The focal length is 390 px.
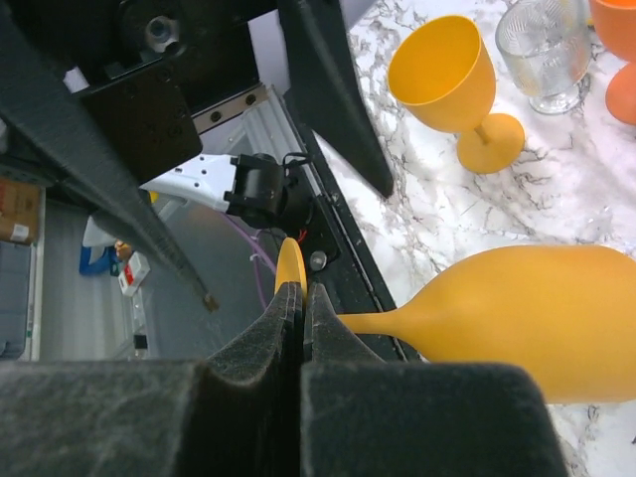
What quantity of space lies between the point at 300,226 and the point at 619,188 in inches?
15.09

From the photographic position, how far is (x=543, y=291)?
6.38 inches

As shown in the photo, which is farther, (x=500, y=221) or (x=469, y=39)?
(x=500, y=221)

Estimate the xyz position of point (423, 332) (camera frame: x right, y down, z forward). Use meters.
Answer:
(0.045, 0.040, 0.171)

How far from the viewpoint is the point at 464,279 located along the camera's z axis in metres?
0.173

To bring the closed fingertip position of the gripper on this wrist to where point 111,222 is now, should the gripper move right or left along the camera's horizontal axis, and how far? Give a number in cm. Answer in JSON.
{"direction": "left", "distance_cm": 7.9}

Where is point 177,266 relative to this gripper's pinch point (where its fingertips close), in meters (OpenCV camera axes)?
(-0.043, -0.011, -0.017)

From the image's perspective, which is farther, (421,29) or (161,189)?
(161,189)

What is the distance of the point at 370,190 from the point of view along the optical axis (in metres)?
0.544

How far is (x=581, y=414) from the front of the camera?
1.116 feet

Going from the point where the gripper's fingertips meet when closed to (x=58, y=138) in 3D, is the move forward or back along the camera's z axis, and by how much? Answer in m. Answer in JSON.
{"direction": "back", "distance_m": 0.031}

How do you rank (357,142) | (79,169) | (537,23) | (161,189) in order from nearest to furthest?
(79,169) < (357,142) < (537,23) < (161,189)

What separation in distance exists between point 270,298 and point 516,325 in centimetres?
48.2

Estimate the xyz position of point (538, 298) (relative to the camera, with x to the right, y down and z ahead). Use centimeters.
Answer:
(9.0, 2.4, 16.1)

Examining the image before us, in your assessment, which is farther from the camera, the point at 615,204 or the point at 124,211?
the point at 615,204

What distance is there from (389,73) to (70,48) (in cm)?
27.4

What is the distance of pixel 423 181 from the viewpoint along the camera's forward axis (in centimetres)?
49.5

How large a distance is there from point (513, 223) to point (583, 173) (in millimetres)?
80

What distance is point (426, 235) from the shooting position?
474 mm

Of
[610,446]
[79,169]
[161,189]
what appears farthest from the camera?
[161,189]

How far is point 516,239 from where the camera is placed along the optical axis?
408 millimetres

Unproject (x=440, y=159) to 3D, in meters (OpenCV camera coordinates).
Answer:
(0.150, -0.103, 0.487)

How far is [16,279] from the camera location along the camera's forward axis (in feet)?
6.438

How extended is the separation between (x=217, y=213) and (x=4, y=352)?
1.666 meters

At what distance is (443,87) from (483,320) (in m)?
0.298

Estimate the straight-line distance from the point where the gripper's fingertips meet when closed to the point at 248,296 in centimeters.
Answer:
51.5

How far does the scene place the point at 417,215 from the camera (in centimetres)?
48.9
